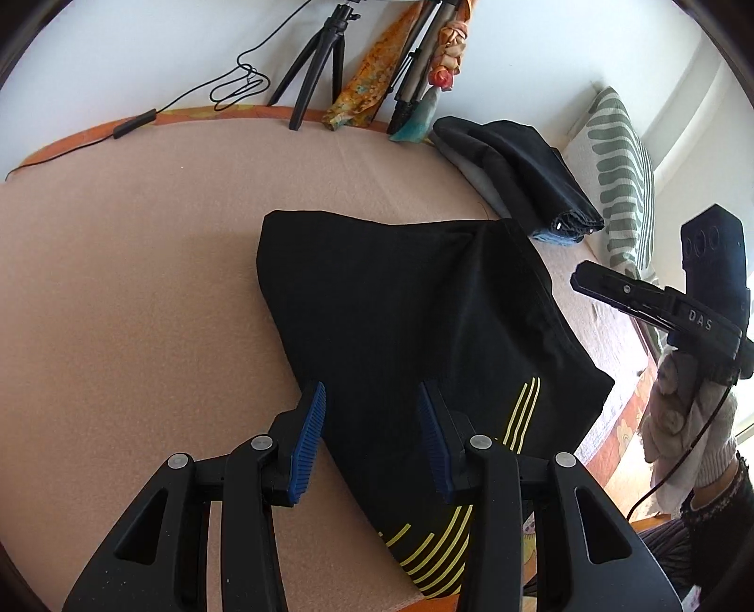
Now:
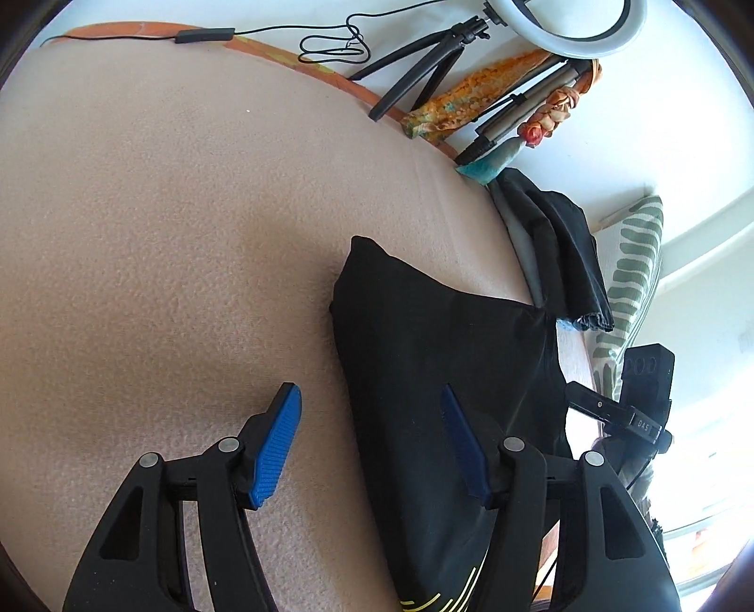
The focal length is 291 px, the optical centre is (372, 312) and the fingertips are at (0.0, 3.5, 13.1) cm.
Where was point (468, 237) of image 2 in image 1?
[408, 189]
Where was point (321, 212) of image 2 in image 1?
[249, 215]
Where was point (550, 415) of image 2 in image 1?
[523, 316]
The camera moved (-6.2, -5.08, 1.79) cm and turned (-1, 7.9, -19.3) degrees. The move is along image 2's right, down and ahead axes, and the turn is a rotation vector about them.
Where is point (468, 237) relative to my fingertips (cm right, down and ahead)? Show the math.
Match in image 1: (408, 189)
Lens distortion: small
Without the rotation = (408, 189) rotated by (1, -7.9, 19.3) degrees = (408, 197)
Shift in x = 408 - 468 = -60 px
Pixels from centre = 408 - 372 = 36 px
Depth = (focal length * move right - pixels from centre * move ahead) / shift = (291 * (-6.2) - 36 * 1.79) / (-60) = (-1804.2 - 64.44) / (-60) = -1868.64 / (-60) = 31.1 cm
Right of the camera ~ 11.0 cm
Down from the camera ~ -8.6 cm
Offset = (right, down, depth) - fingertips = (11.0, -8.6, 31.1) - (0.0, 3.5, 13.1) = (11.0, -12.1, 18.0) cm
Would closing now pinch that exact spot? no
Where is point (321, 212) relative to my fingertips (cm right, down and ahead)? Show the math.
Match in image 1: (249, 215)
Lens distortion: too large to triangulate
Depth by eye ~ 17.8 cm
Right of the camera ~ -3.3 cm
Down from the camera ~ -6.5 cm
Offset = (right, down, depth) - fingertips = (-3.3, -6.5, 17.8) - (0.0, 3.5, 13.1) = (-3.3, -10.0, 4.7) cm
Would closing now pinch that exact spot? no
